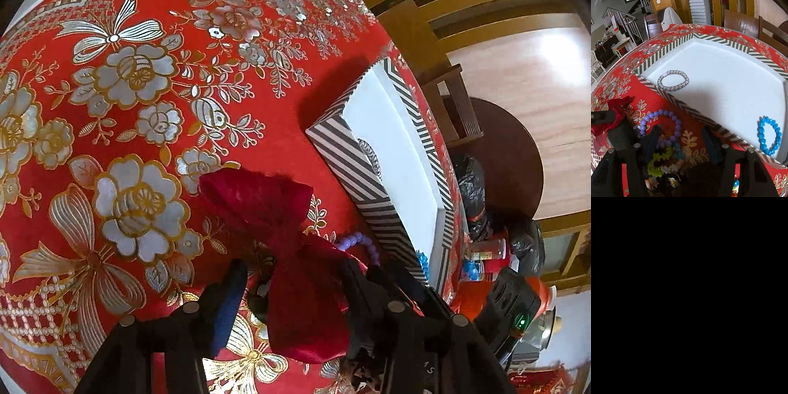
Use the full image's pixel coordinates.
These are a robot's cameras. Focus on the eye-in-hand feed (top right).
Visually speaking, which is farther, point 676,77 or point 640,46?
point 640,46

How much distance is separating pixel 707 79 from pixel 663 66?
4.47 inches

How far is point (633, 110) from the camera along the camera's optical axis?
0.507ft

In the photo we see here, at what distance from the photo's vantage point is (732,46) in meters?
0.22

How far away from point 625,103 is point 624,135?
8.4 cm

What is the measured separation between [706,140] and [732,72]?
0.16 metres

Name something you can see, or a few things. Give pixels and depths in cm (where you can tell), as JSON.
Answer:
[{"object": "blue bead bracelet", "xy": [769, 134]}, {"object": "silver bracelet", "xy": [673, 82]}, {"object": "lime green scrunchie", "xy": [657, 161], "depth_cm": 8.8}, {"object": "purple bead bracelet", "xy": [669, 121]}, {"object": "striped tray", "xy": [684, 104], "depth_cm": 11.9}]

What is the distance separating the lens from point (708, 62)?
202mm

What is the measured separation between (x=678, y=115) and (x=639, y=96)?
9.4 centimetres

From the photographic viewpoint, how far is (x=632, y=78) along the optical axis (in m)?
0.21

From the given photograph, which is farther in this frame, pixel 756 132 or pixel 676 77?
pixel 676 77

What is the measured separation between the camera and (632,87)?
0.19 meters

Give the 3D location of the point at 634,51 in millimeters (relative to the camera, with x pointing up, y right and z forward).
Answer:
(216, -239, 322)

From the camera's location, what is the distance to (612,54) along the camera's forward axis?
2039mm

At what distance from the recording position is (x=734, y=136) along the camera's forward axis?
0.09 metres

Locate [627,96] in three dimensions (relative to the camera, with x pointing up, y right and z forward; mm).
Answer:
(5, -133, 169)

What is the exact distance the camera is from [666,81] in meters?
0.18

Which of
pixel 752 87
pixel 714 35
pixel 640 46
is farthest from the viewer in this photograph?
pixel 640 46
